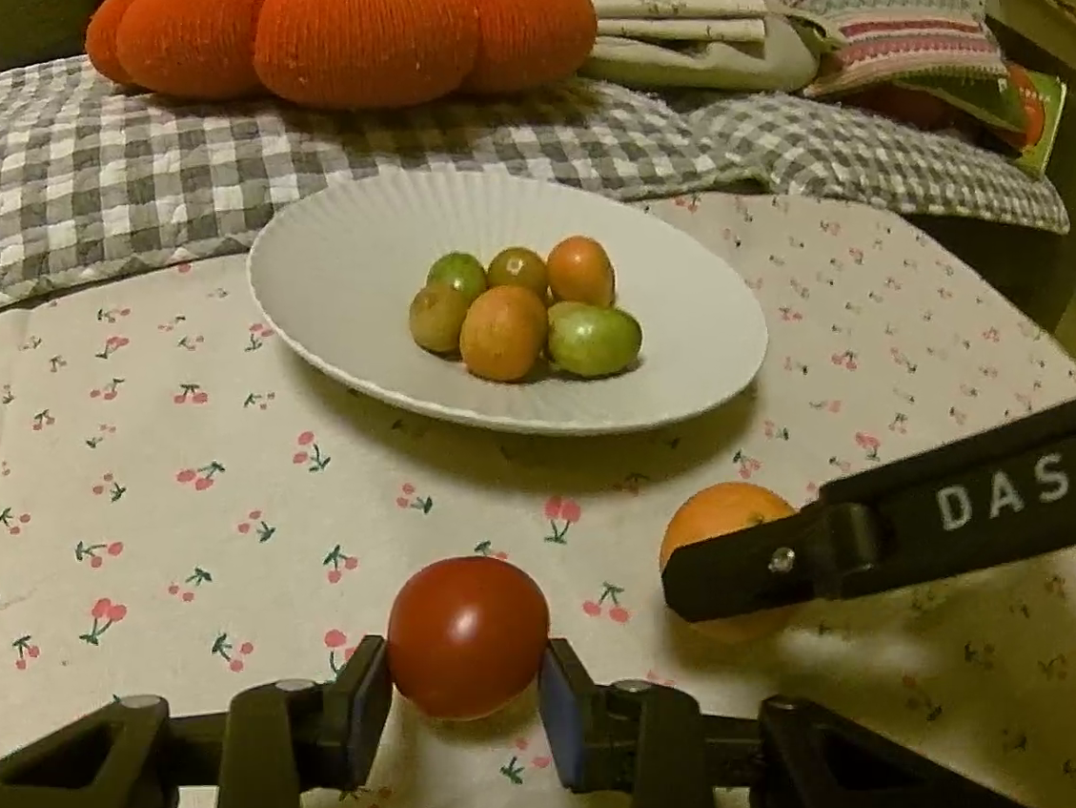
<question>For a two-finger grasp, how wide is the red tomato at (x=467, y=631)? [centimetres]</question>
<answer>3.3 centimetres.</answer>
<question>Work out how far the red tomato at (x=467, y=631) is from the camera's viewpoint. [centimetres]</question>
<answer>13.8 centimetres.</answer>
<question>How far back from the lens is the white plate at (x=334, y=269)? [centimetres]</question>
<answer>29.0 centimetres.</answer>
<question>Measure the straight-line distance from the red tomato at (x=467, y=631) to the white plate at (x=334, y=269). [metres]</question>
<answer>0.202 metres.</answer>
